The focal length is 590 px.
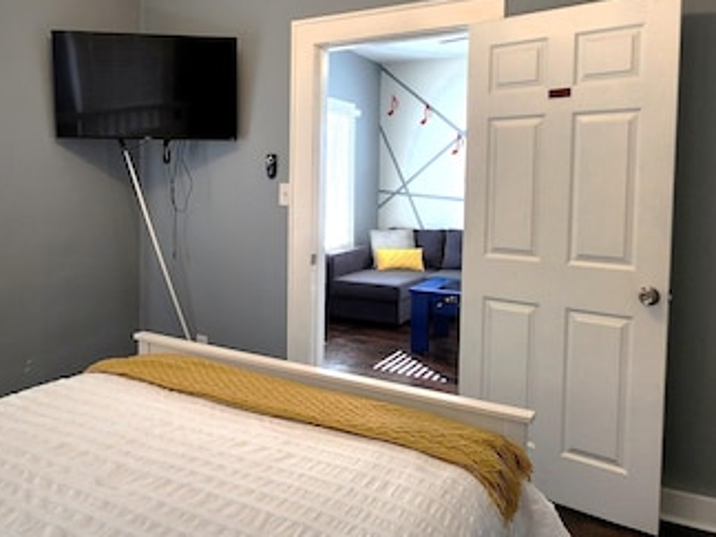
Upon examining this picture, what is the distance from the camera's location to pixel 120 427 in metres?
1.55

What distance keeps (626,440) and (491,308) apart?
66cm

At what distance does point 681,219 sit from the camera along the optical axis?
2320 millimetres

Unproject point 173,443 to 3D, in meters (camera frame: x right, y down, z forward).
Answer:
(-0.46, 0.42, 1.47)

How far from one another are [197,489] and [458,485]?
1.80 ft

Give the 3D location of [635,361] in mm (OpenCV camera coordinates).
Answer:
(979, 313, 2291)

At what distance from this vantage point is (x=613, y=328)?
91.5 inches

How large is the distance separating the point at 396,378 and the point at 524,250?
1788 millimetres

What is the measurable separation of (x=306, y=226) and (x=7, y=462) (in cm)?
188

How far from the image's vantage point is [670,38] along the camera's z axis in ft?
6.82

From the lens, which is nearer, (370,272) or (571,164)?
(571,164)

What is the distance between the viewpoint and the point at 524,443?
160 cm

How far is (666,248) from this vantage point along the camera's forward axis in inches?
86.4

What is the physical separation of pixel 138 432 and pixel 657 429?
1786mm

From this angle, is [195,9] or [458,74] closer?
[195,9]

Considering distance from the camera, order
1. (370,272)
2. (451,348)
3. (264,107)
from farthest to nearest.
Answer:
(370,272) → (451,348) → (264,107)

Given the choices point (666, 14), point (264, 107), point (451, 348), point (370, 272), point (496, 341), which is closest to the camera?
point (666, 14)

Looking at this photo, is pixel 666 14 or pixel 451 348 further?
pixel 451 348

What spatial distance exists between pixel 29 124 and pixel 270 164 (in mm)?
1201

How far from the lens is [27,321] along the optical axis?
281 cm

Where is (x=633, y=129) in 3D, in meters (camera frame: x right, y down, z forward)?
(0.98, -0.52, 2.19)

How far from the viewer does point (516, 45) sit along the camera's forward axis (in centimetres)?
236

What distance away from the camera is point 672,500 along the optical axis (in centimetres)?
247
